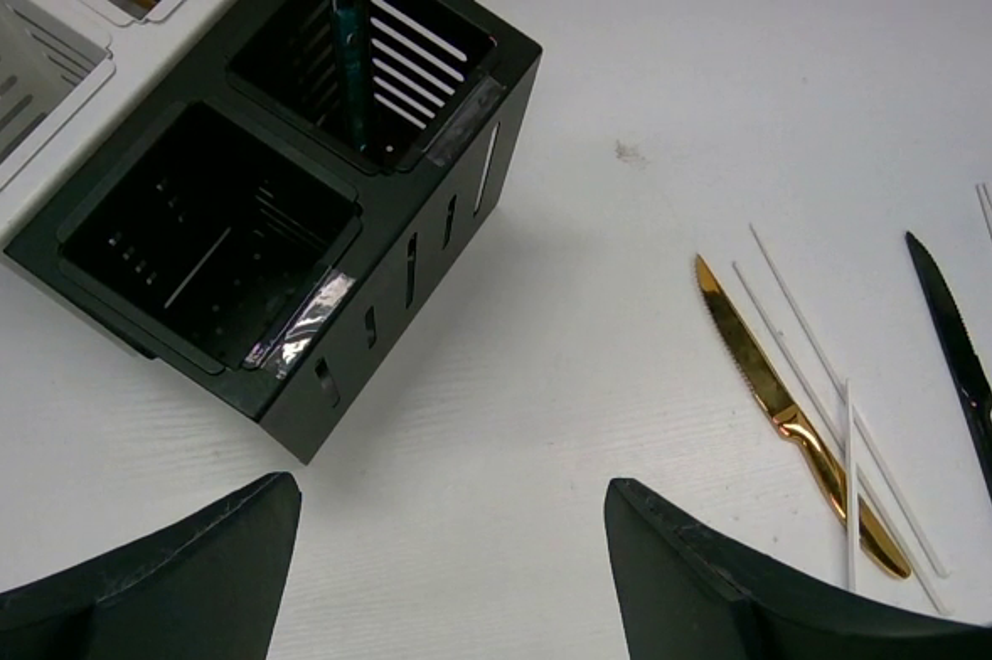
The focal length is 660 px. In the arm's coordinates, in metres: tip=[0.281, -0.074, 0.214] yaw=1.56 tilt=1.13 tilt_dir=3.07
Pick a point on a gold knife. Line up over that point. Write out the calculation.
Gold knife: pixel (782, 411)
Where the gripper would land: (415, 540)
Gap right in the picture ~ 0.207 m
Gap up in the picture ~ 0.074 m
Picture right, in the arm's axes = (cos(yaw), sin(yaw)) = (cos(1.56), sin(1.56)) = (0.011, 1.000)
Picture up, in the arm's axes = (-sin(yaw), cos(yaw)) = (-1.000, 0.011)
Move = gap right * picture right + gap up * picture up = 0.207 * (0.011, 1.000) + 0.074 * (-1.000, 0.011) = (-0.072, 0.208) m
Target = tip + move = (0.281, -0.074) + (-0.072, 0.208) = (0.209, 0.134) m
Length of the move = sqrt((-0.072)**2 + 0.208**2) = 0.220 m
Lined up before moving (within 0.02 m)? 0.220 >= 0.02, so no
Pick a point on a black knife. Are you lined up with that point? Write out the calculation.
Black knife: pixel (970, 379)
Where the gripper would land: (415, 540)
Gap right in the picture ~ 0.331 m
Gap up in the picture ~ 0.098 m
Picture right, in the arm's axes = (cos(yaw), sin(yaw)) = (cos(1.56), sin(1.56)) = (0.011, 1.000)
Picture up, in the arm's axes = (-sin(yaw), cos(yaw)) = (-1.000, 0.011)
Move = gap right * picture right + gap up * picture up = 0.331 * (0.011, 1.000) + 0.098 * (-1.000, 0.011) = (-0.094, 0.332) m
Target = tip + move = (0.281, -0.074) + (-0.094, 0.332) = (0.187, 0.258) m
Length of the move = sqrt((-0.094)**2 + 0.332**2) = 0.345 m
Lined up (within 0.02 m)? 0.345 >= 0.02, so no
